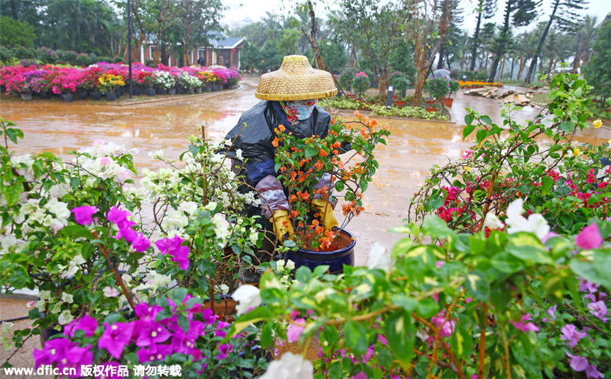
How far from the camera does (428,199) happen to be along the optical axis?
203 cm

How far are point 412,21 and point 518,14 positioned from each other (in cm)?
2134

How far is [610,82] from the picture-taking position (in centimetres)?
1317

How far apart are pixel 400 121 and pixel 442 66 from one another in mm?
24251

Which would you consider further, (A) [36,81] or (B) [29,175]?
(A) [36,81]

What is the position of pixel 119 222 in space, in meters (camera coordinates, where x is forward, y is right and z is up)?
(1.09, -0.54, -0.10)

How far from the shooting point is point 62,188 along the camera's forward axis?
1296 mm

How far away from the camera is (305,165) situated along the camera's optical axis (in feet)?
7.15

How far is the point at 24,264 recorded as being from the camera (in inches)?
44.4

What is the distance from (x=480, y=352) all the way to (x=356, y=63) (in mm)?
28711

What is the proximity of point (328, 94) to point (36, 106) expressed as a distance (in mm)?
12229

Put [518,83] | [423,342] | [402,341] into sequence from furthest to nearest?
[518,83]
[423,342]
[402,341]

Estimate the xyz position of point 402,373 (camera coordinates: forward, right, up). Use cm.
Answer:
(102, 26, -49)

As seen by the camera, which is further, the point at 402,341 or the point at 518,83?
the point at 518,83

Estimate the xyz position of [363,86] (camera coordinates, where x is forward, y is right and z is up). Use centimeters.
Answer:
(1419, 217, 385)

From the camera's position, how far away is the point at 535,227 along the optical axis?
0.70 m

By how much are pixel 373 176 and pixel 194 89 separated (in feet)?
46.0

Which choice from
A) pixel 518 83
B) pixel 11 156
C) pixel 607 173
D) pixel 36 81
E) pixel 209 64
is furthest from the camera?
pixel 209 64

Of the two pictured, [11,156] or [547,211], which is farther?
[547,211]

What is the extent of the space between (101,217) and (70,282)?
287 mm

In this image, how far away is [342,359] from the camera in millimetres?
932

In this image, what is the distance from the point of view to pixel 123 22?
25391 millimetres

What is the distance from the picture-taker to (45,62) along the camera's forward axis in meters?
21.3
